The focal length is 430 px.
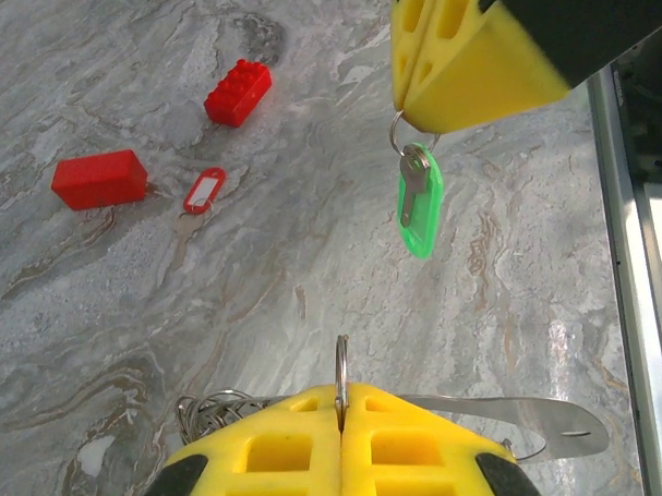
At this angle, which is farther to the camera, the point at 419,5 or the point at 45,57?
the point at 45,57

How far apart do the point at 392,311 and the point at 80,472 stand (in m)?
0.204

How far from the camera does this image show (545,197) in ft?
1.013

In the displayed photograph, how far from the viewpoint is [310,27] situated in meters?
0.452

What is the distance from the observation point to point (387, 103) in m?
0.378

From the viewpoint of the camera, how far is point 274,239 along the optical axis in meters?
0.312

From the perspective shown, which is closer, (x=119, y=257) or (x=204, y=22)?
(x=119, y=257)

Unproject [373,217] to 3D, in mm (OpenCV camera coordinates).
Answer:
(31, -22, 314)

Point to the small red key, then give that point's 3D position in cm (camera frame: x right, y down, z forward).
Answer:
(202, 191), at (-10.2, -4.5, 34.0)

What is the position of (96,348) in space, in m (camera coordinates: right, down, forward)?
(-0.154, 0.066, 0.279)

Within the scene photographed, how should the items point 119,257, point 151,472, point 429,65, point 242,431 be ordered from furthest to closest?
point 119,257 → point 151,472 → point 429,65 → point 242,431

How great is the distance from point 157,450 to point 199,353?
59 millimetres

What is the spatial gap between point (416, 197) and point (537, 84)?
0.047 m

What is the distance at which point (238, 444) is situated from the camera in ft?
0.221

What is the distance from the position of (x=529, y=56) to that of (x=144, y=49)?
0.469 metres

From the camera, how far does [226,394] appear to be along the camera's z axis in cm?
25.3

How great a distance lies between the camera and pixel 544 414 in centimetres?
23.3

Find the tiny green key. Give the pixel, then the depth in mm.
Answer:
(419,201), 138 mm

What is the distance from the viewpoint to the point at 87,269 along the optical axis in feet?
1.026
